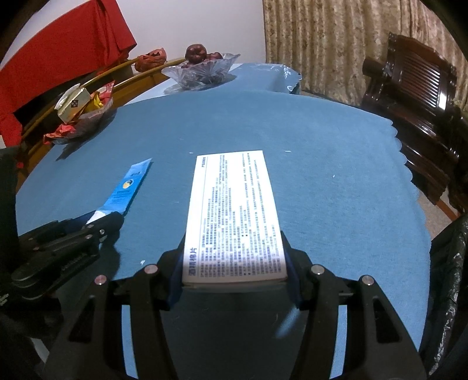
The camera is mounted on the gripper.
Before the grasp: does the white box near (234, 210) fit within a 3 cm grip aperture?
No
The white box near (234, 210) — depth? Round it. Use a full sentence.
Seen from the camera, the white box near (234, 210) lies at a depth of 11 cm.
